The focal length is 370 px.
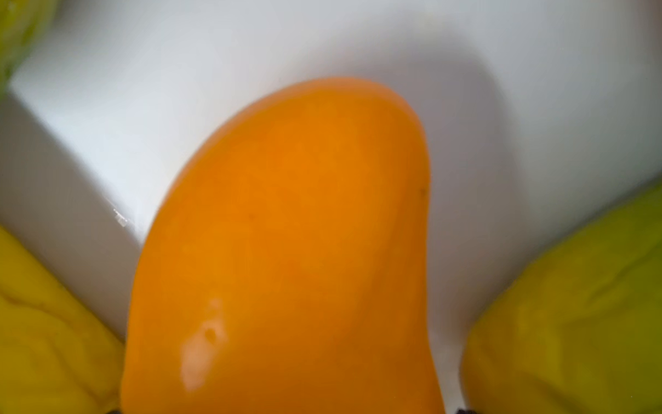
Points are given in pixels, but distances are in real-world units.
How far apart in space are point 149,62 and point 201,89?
1.2 cm

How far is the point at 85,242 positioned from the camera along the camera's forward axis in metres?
0.099

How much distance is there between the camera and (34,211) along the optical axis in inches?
3.72

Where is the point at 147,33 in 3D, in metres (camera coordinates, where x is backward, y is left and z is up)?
(-0.077, 0.040, 0.035)

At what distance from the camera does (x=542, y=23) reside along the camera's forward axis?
8.5 centimetres

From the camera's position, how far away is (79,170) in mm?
90

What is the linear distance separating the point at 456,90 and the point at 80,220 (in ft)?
0.338

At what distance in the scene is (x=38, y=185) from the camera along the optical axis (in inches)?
3.60

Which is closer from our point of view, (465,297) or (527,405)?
(527,405)

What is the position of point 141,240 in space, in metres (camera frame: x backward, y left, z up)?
(-0.100, 0.055, -0.009)

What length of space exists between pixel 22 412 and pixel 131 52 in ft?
0.270

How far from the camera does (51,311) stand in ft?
0.298

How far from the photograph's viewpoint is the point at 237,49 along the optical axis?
0.263 feet

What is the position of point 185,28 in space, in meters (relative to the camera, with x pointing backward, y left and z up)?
(-0.078, 0.032, 0.036)

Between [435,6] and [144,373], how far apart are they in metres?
0.094

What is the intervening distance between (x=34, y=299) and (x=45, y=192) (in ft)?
0.089

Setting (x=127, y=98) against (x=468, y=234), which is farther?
(x=468, y=234)

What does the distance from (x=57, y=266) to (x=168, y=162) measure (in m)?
0.051

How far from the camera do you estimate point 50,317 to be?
0.089 m

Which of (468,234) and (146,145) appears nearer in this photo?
(146,145)

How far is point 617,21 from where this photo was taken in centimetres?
8.6
